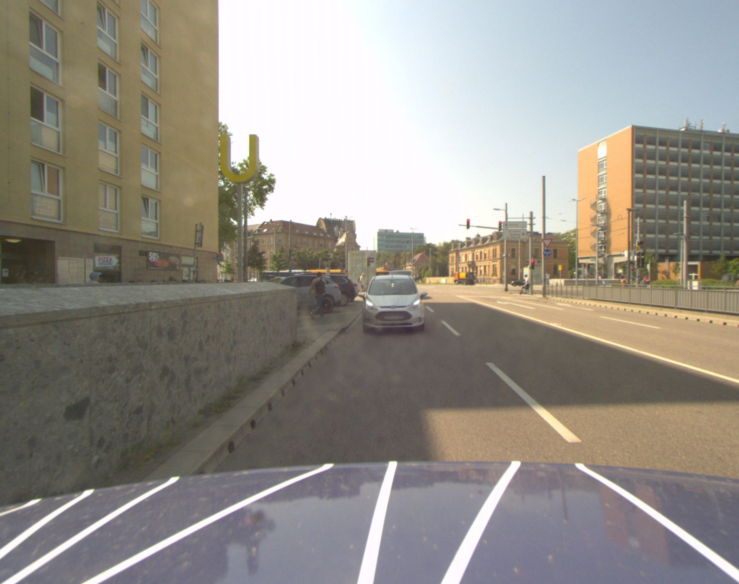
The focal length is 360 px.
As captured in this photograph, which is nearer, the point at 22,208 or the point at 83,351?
the point at 83,351

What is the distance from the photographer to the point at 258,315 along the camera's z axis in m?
5.62

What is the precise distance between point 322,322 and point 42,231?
11.1 metres

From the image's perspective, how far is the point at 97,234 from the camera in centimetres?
1689

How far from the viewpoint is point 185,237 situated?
23.7 meters

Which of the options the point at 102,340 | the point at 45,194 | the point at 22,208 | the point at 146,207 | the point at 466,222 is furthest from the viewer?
the point at 466,222

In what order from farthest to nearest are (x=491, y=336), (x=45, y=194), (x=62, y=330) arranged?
(x=45, y=194) → (x=491, y=336) → (x=62, y=330)

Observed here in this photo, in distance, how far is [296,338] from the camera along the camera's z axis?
9.29m

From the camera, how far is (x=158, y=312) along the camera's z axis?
11.8 ft

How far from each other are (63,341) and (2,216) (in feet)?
49.4

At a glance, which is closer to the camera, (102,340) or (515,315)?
(102,340)

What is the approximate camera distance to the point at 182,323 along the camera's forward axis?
12.0 ft

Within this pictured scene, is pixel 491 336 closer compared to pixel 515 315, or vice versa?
pixel 491 336

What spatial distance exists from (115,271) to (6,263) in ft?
11.7

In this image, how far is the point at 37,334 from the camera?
7.81 ft

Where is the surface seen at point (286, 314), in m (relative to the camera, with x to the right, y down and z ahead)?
(-1.54, 0.43, 7.05)

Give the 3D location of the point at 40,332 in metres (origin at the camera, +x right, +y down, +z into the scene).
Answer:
(-2.04, 0.25, 2.43)

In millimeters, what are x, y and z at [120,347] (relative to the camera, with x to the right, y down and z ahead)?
(-1854, 408, 2880)

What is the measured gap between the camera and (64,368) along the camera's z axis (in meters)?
2.42

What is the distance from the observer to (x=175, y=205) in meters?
22.5

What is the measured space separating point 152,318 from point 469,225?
94.1 ft

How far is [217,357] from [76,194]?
52.7ft

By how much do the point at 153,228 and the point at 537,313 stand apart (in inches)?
803
